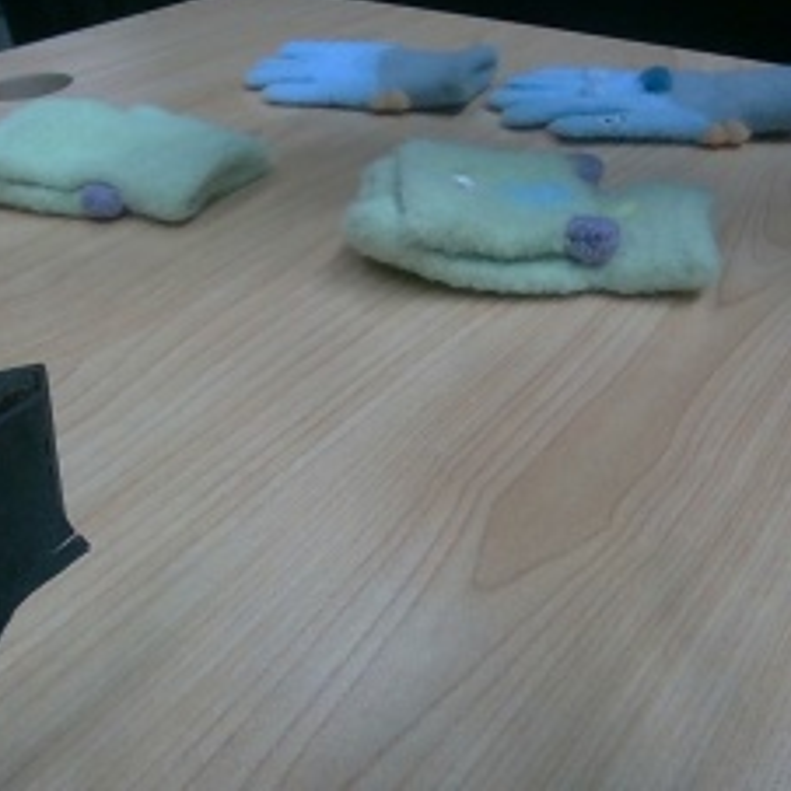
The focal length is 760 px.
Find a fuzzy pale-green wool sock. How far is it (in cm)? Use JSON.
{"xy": [89, 159], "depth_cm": 29.3}
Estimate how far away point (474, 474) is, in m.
0.177
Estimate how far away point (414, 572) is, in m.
0.156
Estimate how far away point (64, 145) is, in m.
0.300
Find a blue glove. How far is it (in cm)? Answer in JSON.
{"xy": [348, 75], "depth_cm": 38.6}
